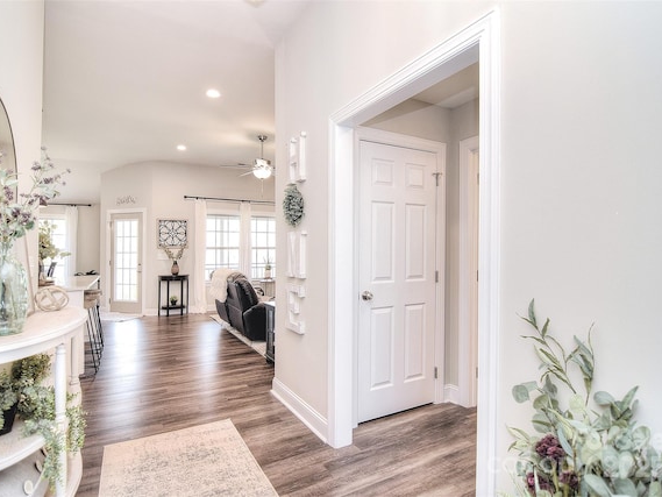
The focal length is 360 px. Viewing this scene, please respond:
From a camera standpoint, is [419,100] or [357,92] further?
[419,100]

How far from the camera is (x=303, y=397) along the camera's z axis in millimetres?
2829

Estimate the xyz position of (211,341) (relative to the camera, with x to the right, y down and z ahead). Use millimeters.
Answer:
(-1727, 1336, 5186)

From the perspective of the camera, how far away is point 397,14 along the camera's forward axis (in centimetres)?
189

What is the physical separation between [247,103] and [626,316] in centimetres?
436

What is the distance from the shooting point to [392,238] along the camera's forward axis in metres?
2.92

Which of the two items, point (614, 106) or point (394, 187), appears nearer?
point (614, 106)

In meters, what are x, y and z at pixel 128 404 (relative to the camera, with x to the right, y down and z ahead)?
(-1.73, 1.33, 3.05)

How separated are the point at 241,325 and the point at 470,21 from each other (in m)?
4.48

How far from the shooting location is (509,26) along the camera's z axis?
1345mm

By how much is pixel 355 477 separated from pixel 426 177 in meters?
2.26

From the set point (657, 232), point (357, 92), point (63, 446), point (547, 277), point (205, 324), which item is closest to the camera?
point (657, 232)

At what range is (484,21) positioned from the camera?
4.66 ft

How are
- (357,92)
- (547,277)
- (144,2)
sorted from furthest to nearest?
(144,2) → (357,92) → (547,277)

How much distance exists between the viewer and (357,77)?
223 centimetres

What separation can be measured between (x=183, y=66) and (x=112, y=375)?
324 centimetres

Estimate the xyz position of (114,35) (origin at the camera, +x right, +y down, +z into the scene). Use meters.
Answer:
(-1.83, -1.80, 3.03)

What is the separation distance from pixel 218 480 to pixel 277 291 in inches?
59.5

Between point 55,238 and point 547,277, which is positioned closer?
point 547,277

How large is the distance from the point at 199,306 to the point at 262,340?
3.12 meters

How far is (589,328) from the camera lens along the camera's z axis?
3.72ft

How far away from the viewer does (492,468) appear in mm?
1396

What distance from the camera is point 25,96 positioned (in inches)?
86.7
